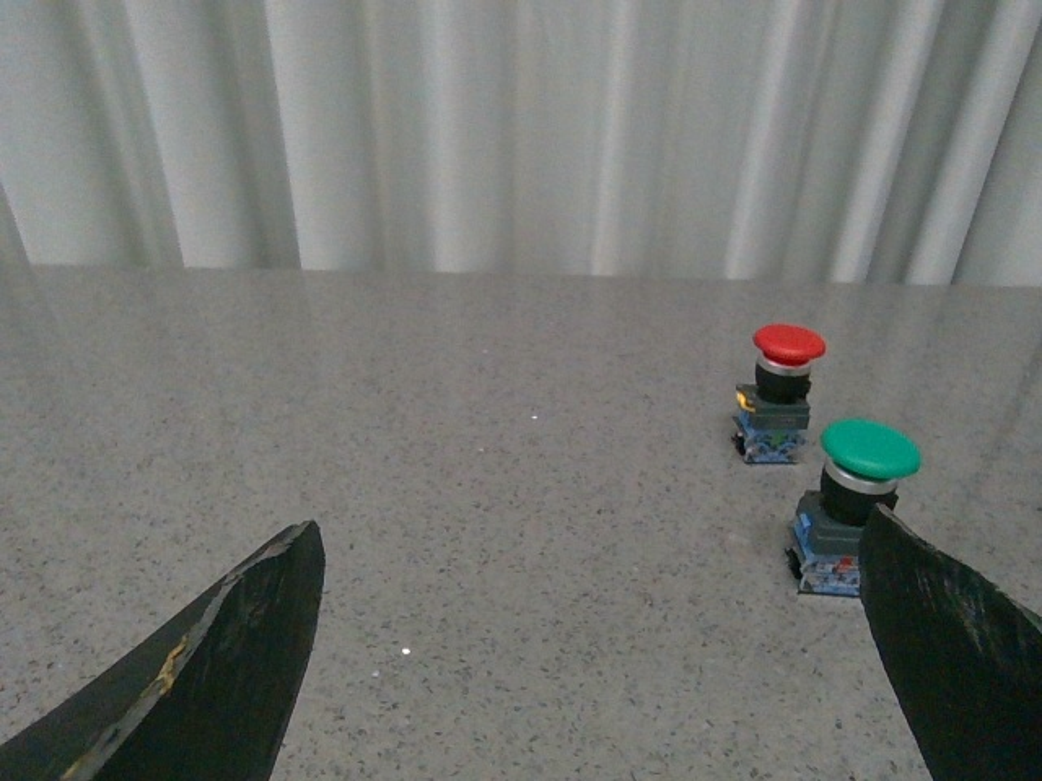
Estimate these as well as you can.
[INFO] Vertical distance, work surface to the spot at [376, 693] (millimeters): 0
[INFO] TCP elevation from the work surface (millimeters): 149
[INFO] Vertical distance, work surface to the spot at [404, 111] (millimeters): 153
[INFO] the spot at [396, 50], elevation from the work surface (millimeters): 204
